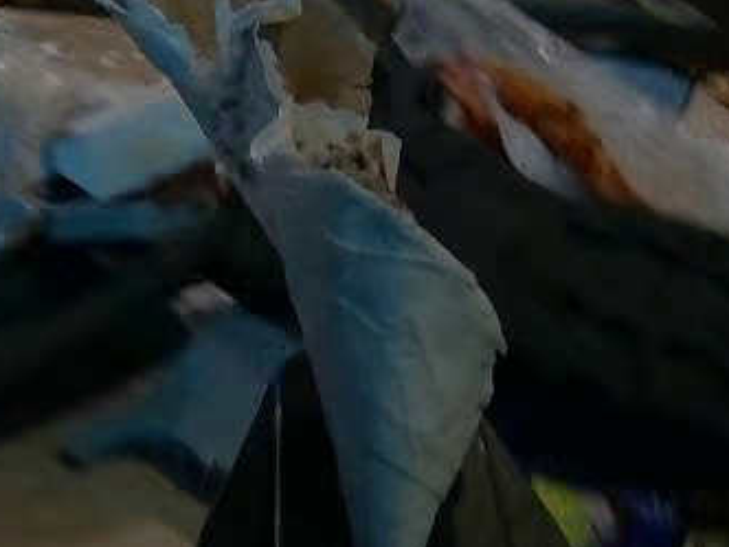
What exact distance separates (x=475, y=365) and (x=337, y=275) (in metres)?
0.013

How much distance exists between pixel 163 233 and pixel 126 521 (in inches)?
3.75

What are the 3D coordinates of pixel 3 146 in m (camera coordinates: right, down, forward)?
(-0.136, -0.048, 0.329)

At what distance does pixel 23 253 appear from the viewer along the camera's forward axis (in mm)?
307

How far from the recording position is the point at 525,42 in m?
0.458

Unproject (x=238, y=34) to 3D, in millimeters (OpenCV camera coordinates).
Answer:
(-16, -30, 111)

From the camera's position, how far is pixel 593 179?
340mm

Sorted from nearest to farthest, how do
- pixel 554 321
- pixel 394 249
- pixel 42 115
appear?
1. pixel 394 249
2. pixel 554 321
3. pixel 42 115

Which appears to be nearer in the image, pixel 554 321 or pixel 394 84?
pixel 554 321

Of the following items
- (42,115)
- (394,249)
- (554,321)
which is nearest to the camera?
(394,249)

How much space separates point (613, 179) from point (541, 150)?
29 mm

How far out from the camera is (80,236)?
1.003 ft

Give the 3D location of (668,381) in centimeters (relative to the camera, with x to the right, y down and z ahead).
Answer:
(7.6, 2.7, 23.5)

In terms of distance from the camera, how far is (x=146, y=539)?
0.249 metres

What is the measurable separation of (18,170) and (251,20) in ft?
0.788

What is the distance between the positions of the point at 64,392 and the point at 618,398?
161 millimetres

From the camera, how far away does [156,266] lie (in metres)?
0.279

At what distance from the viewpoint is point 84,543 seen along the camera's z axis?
0.245 m

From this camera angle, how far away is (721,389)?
0.233 metres

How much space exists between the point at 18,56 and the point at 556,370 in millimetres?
270

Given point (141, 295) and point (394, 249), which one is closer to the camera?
point (394, 249)

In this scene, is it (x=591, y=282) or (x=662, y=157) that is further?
(x=662, y=157)

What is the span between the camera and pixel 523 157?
1.135 ft
